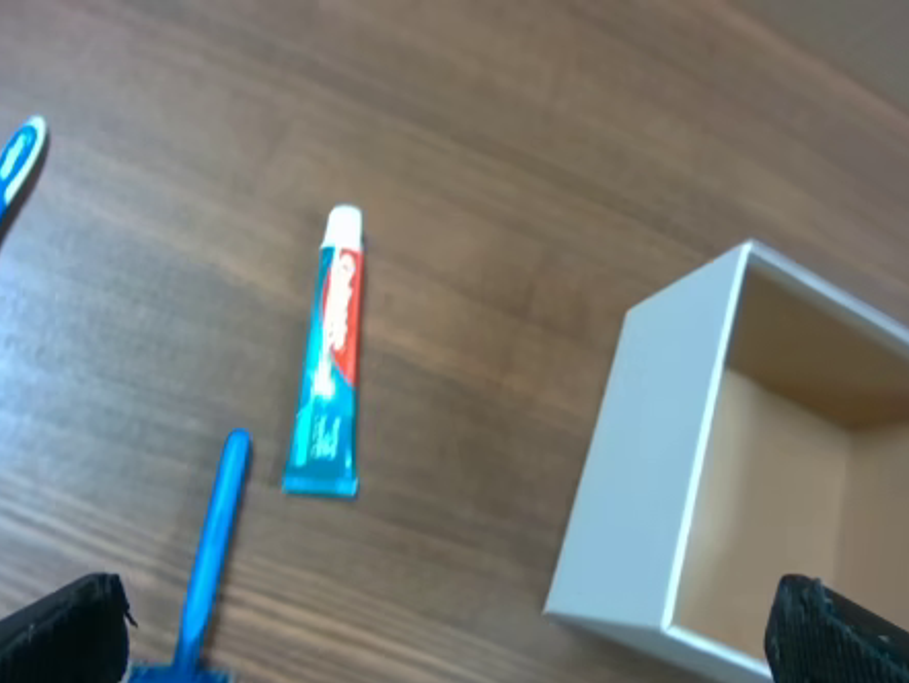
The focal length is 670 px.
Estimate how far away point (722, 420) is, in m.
0.41
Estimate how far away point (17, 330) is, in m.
0.29
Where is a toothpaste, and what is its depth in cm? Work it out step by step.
Pixel: (319, 474)
Opposite edges: (319, 494), (326, 230)
Size in pixels = sqrt((326 - 319)**2 + (494 - 230)**2) = 264 px
Physical size ~ 13.2 cm
Distance = focal length * physical size / size in pixels = 670 * 13.2 / 264 = 33.5 cm
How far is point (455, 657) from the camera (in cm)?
32.1
